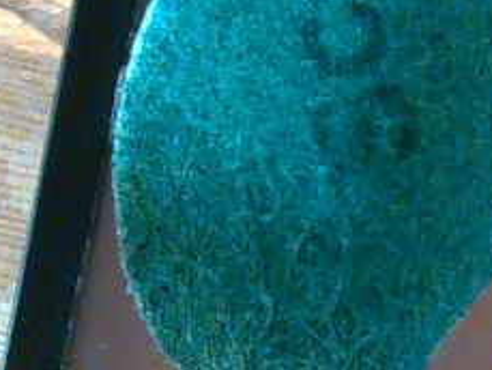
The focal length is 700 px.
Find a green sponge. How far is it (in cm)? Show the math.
Location: (368, 112)
Opposite edges: (131, 60), (467, 307)
Size in the image = sqrt((467 - 131)^2 + (307 - 60)^2) = 417 px
Real size: about 4.7 cm
Depth = focal length * real size / size in the image = 700 * 4.7 / 417 = 7.9 cm
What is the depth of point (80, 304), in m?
0.23
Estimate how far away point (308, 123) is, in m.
0.07
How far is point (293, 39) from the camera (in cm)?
7.8
